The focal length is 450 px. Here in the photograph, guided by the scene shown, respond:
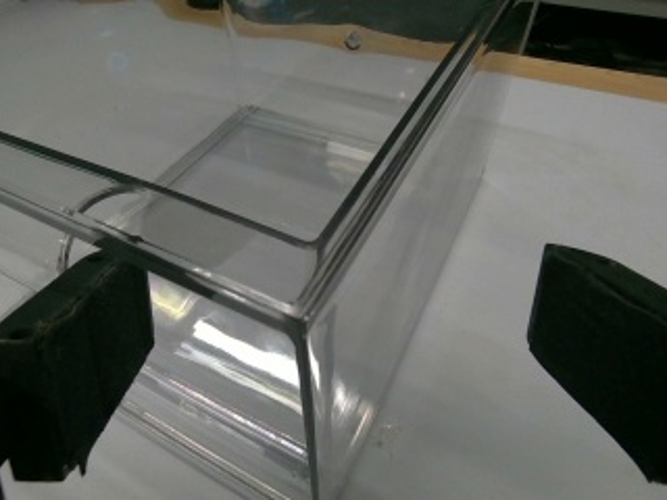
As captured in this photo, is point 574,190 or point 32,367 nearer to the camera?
point 32,367

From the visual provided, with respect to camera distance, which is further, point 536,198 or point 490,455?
point 536,198

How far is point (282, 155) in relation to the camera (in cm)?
25.8

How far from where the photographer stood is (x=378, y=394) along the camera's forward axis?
0.157 metres

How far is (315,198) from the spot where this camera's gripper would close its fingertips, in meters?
0.126

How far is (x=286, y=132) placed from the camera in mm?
273

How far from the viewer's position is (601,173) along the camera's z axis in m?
0.249

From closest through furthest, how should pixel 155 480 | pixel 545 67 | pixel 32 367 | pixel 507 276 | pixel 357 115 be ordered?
1. pixel 32 367
2. pixel 155 480
3. pixel 507 276
4. pixel 357 115
5. pixel 545 67

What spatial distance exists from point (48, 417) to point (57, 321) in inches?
0.53

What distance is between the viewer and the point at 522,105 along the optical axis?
0.294 m

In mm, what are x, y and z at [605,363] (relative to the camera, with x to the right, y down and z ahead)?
(46, 20, 80)

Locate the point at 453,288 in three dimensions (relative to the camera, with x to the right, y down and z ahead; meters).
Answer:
(0.051, 0.016, 0.197)

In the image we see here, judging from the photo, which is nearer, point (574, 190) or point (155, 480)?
point (155, 480)

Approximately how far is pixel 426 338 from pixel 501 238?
0.224 feet

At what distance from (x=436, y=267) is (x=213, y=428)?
0.347 ft

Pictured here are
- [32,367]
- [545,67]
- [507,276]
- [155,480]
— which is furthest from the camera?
[545,67]

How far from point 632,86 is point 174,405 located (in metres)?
0.344

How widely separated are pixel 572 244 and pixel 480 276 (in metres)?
0.049

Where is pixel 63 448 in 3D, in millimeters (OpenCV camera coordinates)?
(-39, 29, 62)

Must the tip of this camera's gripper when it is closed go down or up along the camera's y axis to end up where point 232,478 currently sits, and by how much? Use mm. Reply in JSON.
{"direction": "down", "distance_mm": 66}

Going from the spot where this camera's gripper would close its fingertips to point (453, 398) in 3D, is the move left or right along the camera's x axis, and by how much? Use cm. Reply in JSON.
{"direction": "right", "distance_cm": 4.1}

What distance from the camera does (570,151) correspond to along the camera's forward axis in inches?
10.32

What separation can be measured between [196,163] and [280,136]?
5.3cm

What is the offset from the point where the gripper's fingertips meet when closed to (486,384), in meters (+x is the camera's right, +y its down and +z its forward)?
(0.054, 0.040, 0.056)

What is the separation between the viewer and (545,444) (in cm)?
15.5

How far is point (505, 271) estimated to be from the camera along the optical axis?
0.668ft

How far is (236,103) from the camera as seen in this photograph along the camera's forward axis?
288 mm
